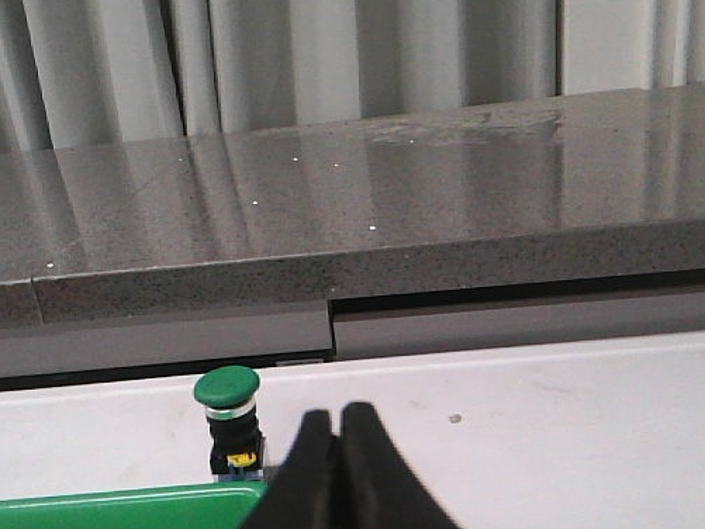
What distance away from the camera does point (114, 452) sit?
0.477 meters

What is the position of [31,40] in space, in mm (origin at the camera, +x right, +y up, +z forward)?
(-507, 354, 1091)

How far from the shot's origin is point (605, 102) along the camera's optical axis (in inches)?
39.63

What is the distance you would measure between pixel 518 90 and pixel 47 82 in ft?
2.468

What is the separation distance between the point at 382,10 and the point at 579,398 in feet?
2.622

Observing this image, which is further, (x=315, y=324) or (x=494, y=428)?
(x=315, y=324)

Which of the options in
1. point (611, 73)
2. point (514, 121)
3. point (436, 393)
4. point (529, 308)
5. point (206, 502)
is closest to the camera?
point (206, 502)

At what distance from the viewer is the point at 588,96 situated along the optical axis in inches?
41.84

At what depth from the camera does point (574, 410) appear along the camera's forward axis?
18.56 inches

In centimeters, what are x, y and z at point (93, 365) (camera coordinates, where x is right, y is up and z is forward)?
(-21.6, -8.4, 57.3)

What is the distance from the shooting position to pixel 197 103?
111.6cm

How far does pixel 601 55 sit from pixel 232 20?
1.846 feet

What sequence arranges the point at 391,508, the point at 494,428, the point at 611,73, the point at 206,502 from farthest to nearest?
the point at 611,73 > the point at 494,428 > the point at 206,502 > the point at 391,508

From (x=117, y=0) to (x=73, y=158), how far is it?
255mm

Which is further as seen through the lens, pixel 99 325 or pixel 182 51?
pixel 182 51

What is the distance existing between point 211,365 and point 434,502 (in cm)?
51.0

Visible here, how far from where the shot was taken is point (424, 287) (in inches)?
20.96

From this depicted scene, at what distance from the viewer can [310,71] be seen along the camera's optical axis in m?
1.130

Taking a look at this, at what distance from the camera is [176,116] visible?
113.6cm

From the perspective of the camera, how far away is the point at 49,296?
534 millimetres

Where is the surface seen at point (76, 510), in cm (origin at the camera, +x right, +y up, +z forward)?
(-15.4, -13.7, 38.6)

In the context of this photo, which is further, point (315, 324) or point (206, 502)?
point (315, 324)

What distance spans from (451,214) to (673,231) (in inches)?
6.61
